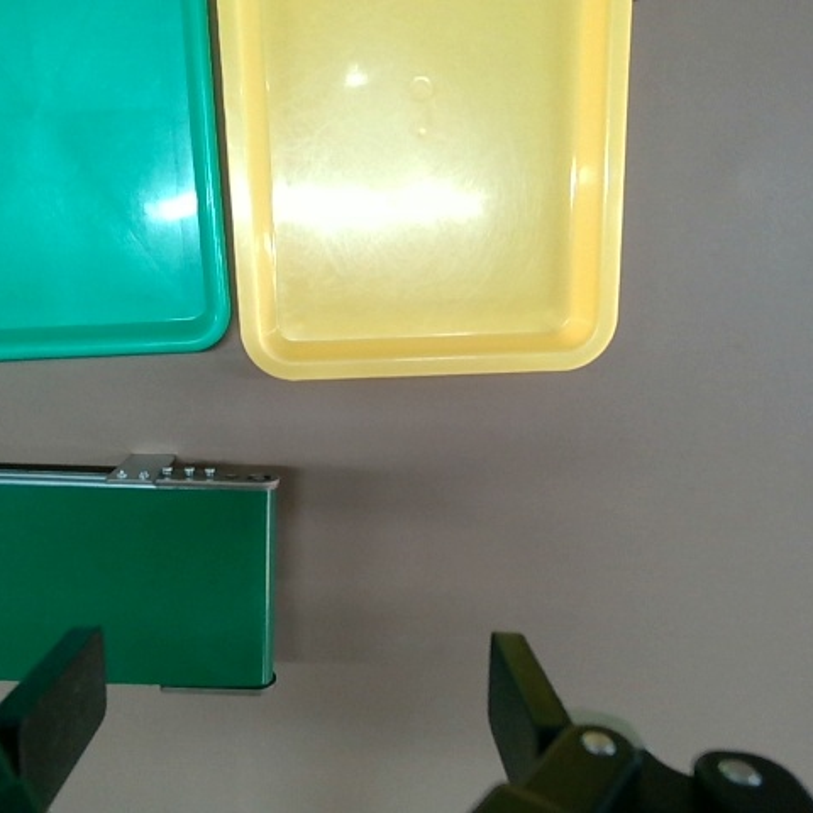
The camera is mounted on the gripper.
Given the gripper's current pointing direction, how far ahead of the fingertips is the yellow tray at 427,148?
32.0 centimetres.

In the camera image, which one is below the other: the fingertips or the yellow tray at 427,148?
The fingertips.

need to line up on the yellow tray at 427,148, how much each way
Right 7.1 centimetres, up 20.7 centimetres.

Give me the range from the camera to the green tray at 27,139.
45.8 centimetres.

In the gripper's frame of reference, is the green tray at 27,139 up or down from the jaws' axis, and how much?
Up 21.4 centimetres.

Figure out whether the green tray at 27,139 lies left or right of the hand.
Left.

